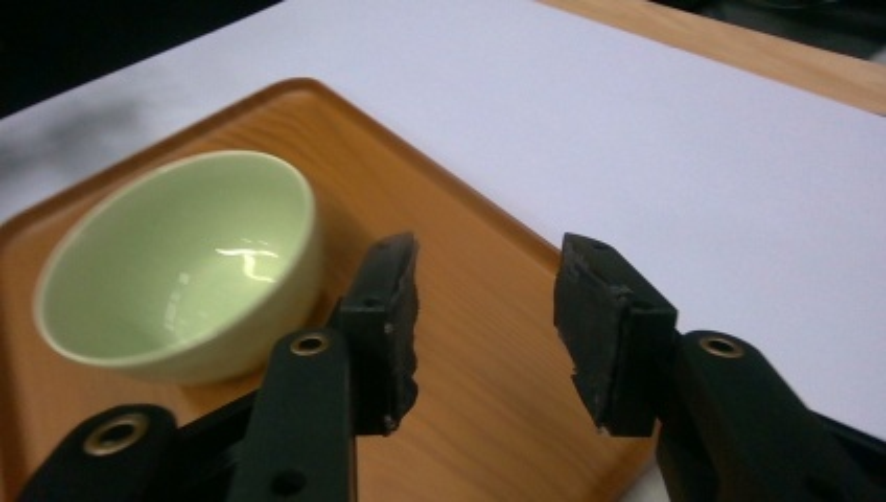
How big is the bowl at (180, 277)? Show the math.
Actual size ≈ 12.4 cm
Opposite edges: (36, 291), (319, 251)
Size in pixels = √((319 − 36)² + (291 − 251)²) = 286 px
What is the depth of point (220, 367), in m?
0.200
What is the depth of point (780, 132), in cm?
28.8
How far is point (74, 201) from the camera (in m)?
0.333
